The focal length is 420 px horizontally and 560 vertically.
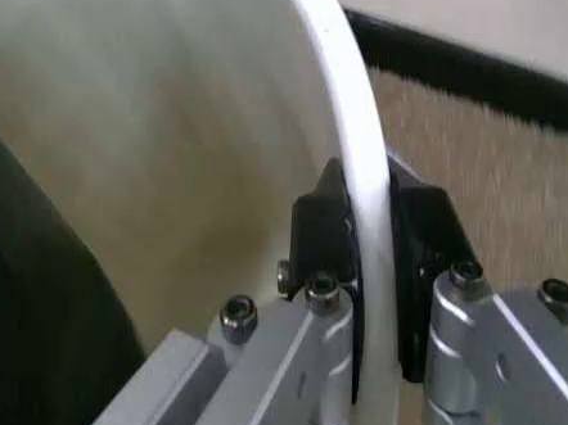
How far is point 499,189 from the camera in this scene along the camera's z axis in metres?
0.377

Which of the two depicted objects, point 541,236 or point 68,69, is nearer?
point 68,69

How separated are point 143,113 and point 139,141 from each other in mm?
15

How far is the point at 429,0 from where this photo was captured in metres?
0.336

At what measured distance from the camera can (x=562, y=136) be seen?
1.208 feet

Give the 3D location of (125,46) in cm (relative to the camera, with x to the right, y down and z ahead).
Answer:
(-7.3, -5.8, 19.5)

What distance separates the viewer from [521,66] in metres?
0.340

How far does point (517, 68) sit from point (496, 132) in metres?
0.058

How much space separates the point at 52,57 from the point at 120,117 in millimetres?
35

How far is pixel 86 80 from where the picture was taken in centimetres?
20.6

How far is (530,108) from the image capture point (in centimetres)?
36.6

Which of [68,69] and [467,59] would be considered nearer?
[68,69]

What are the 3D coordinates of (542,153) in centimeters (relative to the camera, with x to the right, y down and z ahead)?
(24.5, -4.2, 37.6)

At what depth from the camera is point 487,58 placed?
13.76 inches

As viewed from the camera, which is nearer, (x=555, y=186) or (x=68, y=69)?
(x=68, y=69)

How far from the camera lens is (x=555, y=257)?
35.5 cm

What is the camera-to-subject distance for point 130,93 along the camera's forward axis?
0.209 m

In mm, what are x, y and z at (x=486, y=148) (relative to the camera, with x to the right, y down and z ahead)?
(195, -46, 386)

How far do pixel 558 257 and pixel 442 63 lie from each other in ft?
0.547

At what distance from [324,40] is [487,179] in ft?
1.032
